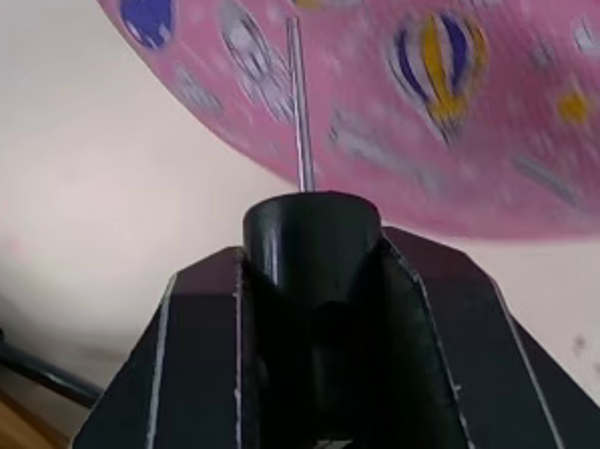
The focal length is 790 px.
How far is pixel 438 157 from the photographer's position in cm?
16.9

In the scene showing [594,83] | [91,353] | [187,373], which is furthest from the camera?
[91,353]

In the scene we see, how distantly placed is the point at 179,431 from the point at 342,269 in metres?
0.03

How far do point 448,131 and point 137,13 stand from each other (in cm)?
7.6

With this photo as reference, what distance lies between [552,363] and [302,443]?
1.16 inches

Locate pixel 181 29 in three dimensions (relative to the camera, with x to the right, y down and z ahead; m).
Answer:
(-0.027, -0.044, 0.176)

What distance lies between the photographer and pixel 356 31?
16.0 cm

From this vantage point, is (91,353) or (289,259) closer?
(289,259)

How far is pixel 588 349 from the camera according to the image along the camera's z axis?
0.24m

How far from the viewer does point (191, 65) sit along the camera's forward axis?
0.18m

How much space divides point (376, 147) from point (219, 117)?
39mm

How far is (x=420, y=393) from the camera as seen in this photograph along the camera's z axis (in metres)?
0.07

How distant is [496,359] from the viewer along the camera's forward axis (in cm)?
6.9

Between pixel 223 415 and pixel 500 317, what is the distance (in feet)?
0.09

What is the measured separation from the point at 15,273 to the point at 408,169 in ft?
0.59

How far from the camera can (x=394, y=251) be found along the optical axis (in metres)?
0.09

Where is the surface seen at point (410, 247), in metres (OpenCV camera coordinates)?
(0.012, 0.003, 0.089)

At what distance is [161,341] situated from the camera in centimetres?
7.4

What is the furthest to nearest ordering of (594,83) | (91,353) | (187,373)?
(91,353)
(594,83)
(187,373)

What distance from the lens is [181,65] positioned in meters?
0.18

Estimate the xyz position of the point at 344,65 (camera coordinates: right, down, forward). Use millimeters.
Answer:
(9, -33, 165)

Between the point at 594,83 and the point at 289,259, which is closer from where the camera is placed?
the point at 289,259

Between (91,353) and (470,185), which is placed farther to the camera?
(91,353)
